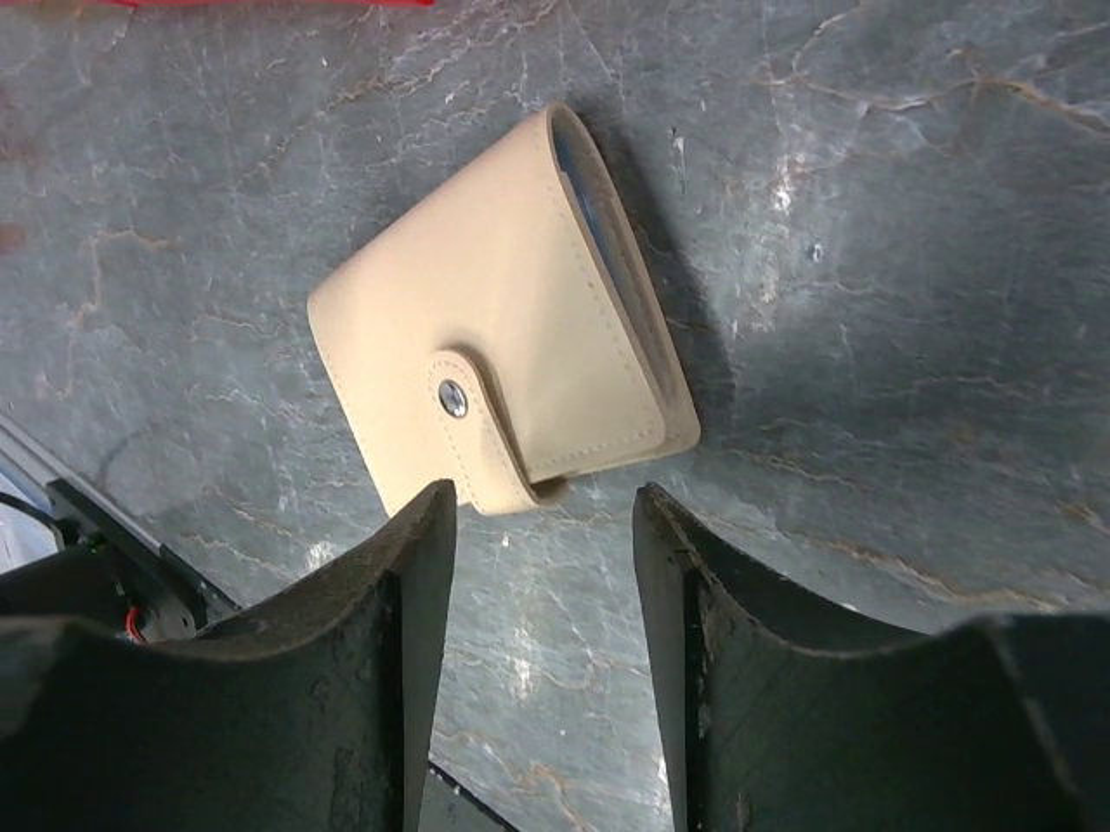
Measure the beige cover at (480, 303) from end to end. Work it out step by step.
Real size ≈ 7.9 cm
Endpoints: (435, 193), (560, 496)
Size in pixels = √((560 − 435)² + (496 − 193)²) = 328 px
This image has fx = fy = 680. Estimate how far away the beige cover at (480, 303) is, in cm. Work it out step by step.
Depth = focal length × real size / size in pixels = 680 × 7.9 / 328 = 16.4 cm
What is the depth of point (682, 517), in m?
0.119
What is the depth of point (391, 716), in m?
0.090
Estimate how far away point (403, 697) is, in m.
0.096
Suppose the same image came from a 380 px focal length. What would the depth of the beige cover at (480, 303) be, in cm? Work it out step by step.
Depth = focal length × real size / size in pixels = 380 × 7.9 / 328 = 9.2 cm
